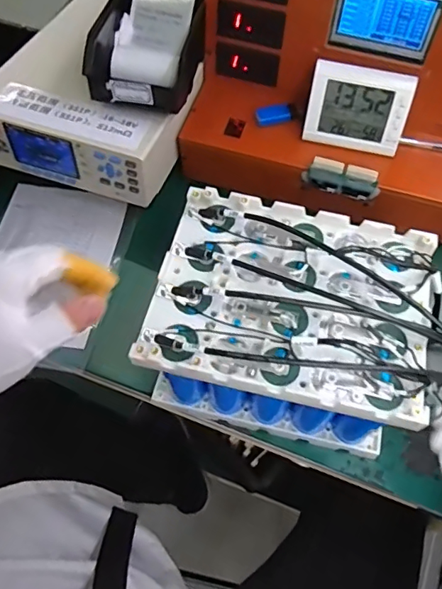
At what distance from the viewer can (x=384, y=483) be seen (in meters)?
0.50

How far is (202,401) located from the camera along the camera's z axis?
512 millimetres

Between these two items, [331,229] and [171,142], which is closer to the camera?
[331,229]

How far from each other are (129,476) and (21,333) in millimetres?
658

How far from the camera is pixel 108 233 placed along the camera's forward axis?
63.6cm

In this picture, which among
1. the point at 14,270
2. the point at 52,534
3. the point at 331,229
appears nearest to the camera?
the point at 14,270

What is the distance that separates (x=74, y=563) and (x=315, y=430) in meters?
0.29

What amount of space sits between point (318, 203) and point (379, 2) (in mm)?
225

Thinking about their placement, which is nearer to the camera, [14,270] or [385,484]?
[14,270]

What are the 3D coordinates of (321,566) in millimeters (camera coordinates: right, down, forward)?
(120, 319, 598)

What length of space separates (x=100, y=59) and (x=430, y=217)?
41.7 centimetres

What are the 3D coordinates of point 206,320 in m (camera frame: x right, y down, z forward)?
(-0.011, 0.021, 0.425)

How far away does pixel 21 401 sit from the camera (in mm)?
741

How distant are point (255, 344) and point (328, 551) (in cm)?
34.3

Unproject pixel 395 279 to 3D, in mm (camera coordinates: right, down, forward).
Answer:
(159, -14, 441)

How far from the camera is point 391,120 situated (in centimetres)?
53.9

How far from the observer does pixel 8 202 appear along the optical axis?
0.67 meters

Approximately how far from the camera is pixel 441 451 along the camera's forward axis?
438 mm

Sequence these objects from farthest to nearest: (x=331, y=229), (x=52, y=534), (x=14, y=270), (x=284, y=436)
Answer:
1. (x=52, y=534)
2. (x=284, y=436)
3. (x=331, y=229)
4. (x=14, y=270)

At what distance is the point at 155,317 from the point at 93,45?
12.08 inches

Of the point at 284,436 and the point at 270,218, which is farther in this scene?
the point at 284,436

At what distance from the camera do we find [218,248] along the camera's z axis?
455 millimetres

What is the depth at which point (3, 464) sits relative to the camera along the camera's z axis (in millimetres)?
743
